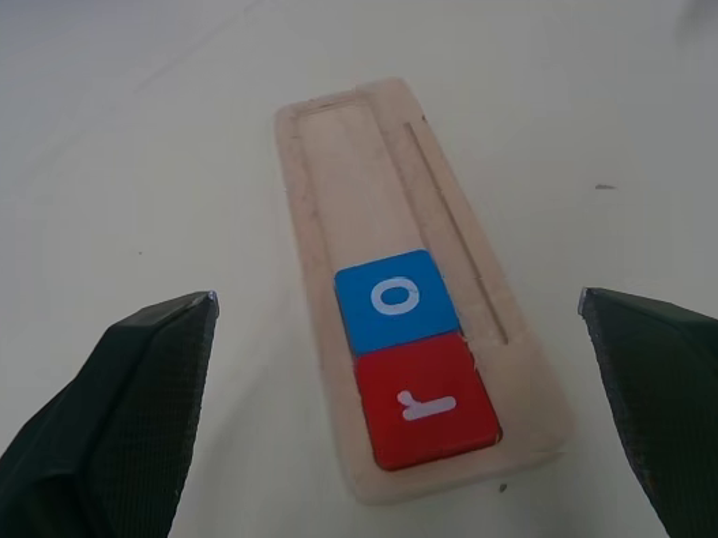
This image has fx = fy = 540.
Relative to the camera, is the surface at (138, 492) nearer than the surface at (164, 259)? Yes or no?
Answer:
Yes.
Relative to the camera, is the surface at (82, 533) nearer than the surface at (319, 199)? Yes or no?
Answer:
Yes.
Relative to the camera, is the surface at (350, 195) nearer than the surface at (608, 392)? Yes or no?
Answer:
No.
How far is the surface at (82, 533) to the surface at (350, 195)?
Answer:
Approx. 15.0 centimeters.
What depth does the camera see the surface at (519, 215) at?
Answer:
Approx. 18.3 centimeters.
How far does the surface at (319, 199) sit from the surface at (164, 259)?
Answer:
Approx. 5.9 centimeters.
What distance is there between the surface at (138, 492) and the surface at (608, 392)?
Answer:
Approx. 7.9 centimeters.
